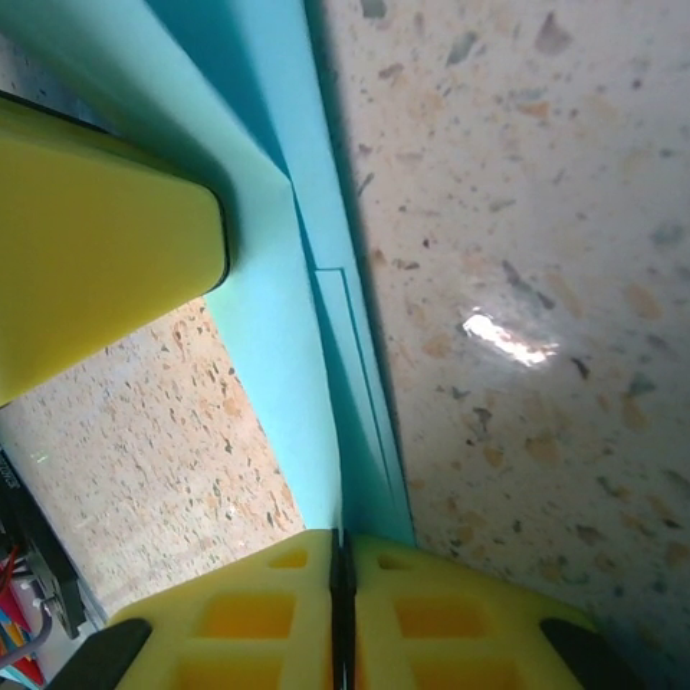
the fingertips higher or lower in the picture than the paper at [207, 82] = lower
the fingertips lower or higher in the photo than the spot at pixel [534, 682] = higher
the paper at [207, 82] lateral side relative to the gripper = left
